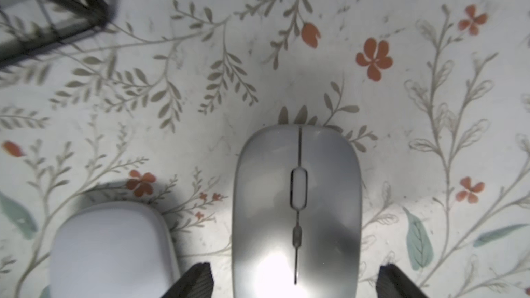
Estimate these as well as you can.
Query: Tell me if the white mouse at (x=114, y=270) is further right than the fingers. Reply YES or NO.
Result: NO
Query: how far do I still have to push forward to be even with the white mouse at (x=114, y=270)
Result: 0.6 cm
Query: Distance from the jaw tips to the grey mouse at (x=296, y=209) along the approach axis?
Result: 1.0 cm
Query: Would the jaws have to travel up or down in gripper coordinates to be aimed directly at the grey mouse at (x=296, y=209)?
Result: up
